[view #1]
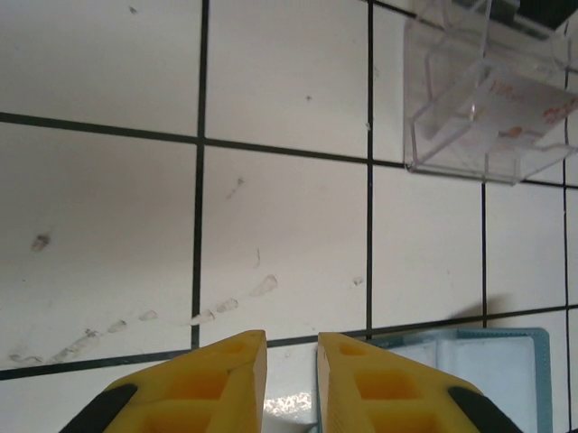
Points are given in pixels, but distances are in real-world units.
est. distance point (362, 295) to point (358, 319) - 1.4 centimeters
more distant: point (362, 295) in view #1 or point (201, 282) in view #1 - point (362, 295) in view #1
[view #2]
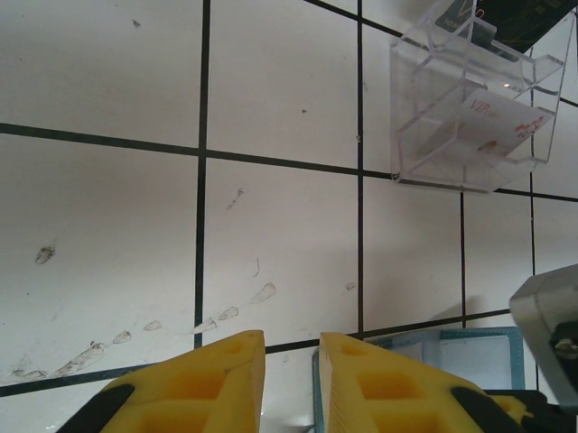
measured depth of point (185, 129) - 17.1 centimeters
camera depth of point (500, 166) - 28.0 centimeters
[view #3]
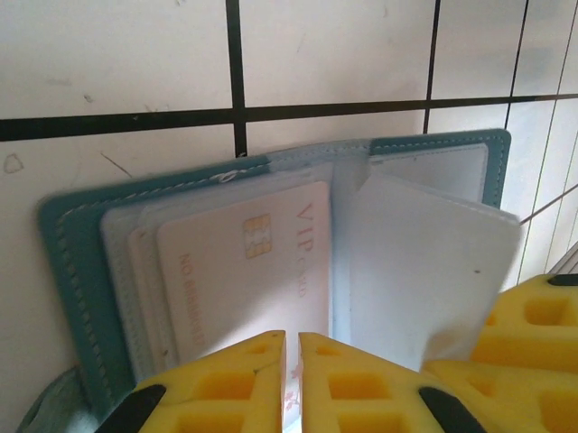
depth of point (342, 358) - 7.4 centimeters
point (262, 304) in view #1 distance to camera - 18.1 centimeters
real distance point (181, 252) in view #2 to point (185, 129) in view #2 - 5.9 centimeters
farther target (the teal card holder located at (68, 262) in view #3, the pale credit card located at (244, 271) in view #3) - the pale credit card
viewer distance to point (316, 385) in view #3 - 6.4 centimeters
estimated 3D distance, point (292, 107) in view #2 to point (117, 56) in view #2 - 9.0 centimeters
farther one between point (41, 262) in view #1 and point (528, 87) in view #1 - point (528, 87) in view #1
